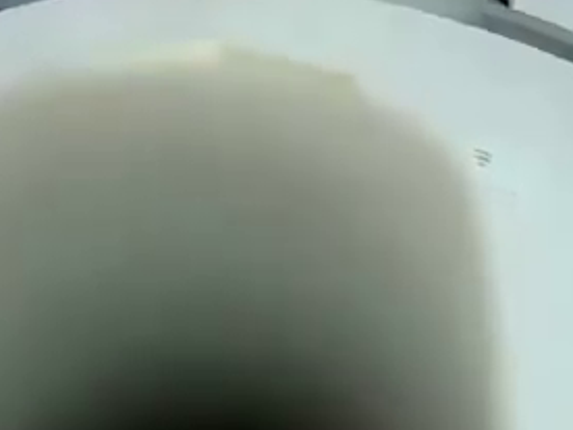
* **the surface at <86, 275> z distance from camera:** 12 cm.
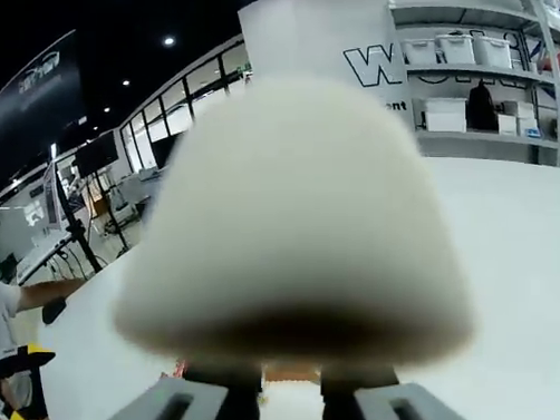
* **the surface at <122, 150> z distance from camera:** 498 cm.
